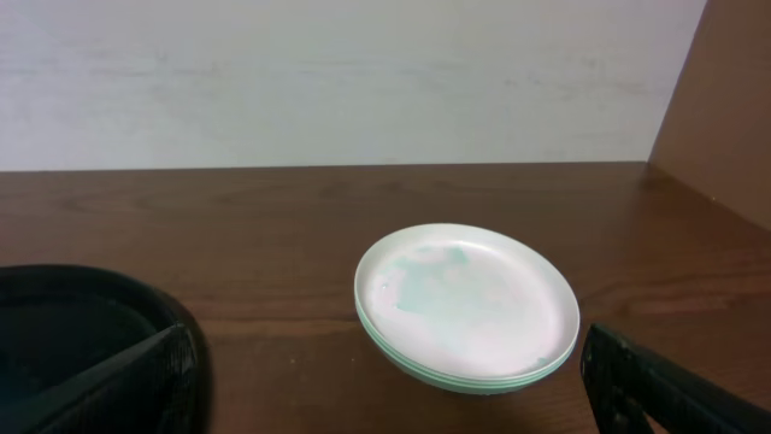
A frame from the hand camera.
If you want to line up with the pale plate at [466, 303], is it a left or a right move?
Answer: right
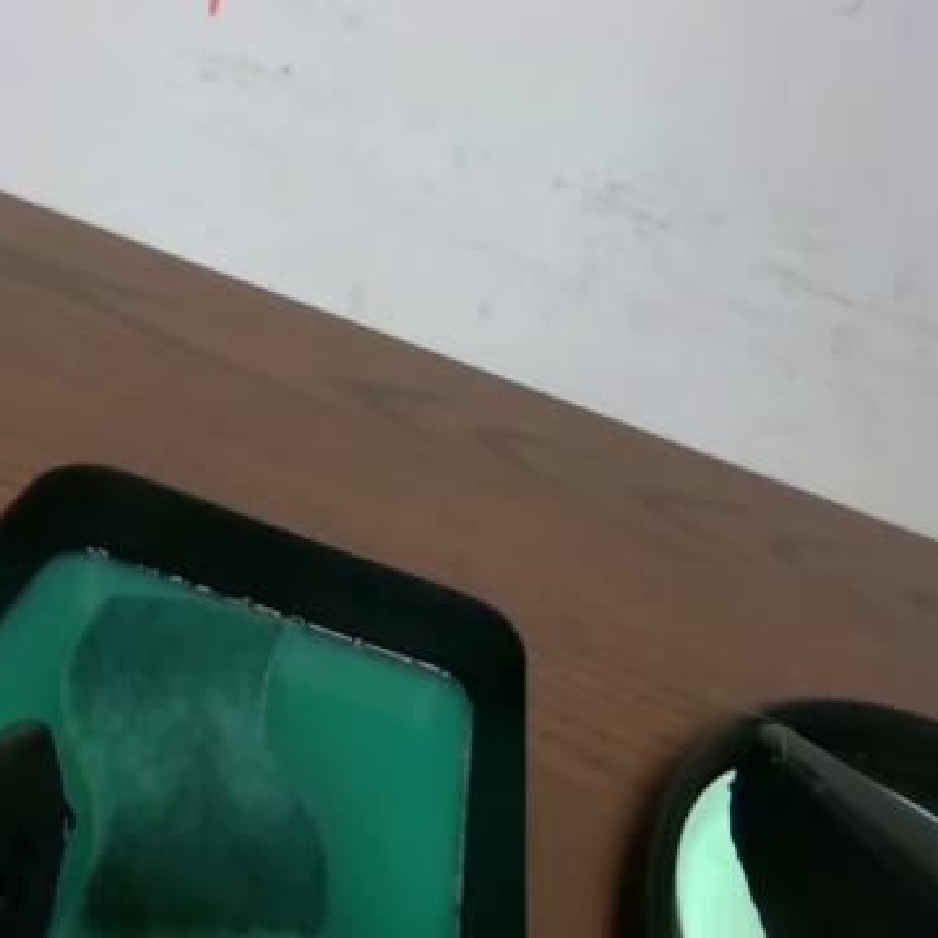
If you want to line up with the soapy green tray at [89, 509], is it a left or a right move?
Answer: left
